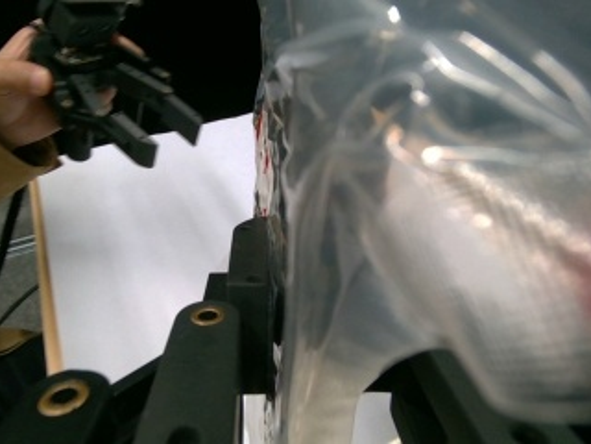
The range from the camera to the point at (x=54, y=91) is 27.1 cm.
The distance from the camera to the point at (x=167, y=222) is 48.0 cm.
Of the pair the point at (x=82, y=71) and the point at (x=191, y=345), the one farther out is the point at (x=82, y=71).
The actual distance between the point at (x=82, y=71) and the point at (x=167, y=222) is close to 22.4 cm.
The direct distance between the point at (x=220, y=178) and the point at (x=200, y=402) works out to 51.3 cm.
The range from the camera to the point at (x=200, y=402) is 5.3 cm.
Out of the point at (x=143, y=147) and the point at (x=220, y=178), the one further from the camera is the point at (x=220, y=178).
